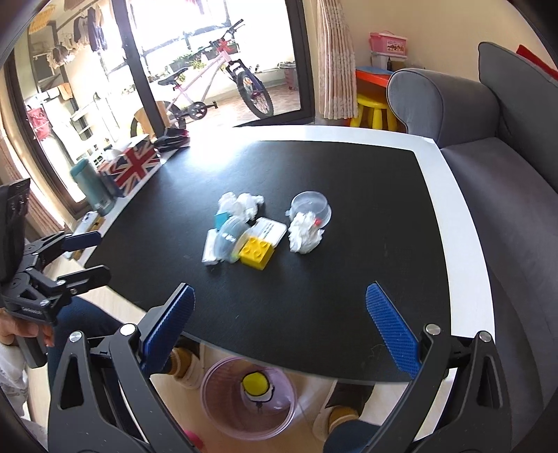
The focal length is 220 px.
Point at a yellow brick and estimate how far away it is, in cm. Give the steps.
Position in the image: (256, 252)
Edge pixels: (249, 265), (262, 240)
Apparent span = sqrt((262 - 249)**2 + (265 - 240)**2) = 28 px
Actual span ~ 3.6 cm
Depth = focal length * actual span / apparent span = 220 * 3.6 / 28 = 28.3 cm
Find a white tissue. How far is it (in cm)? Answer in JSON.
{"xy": [305, 235], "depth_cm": 24.8}
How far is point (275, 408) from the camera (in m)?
0.443
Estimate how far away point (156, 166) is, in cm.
52.9
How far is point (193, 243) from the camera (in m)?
0.313
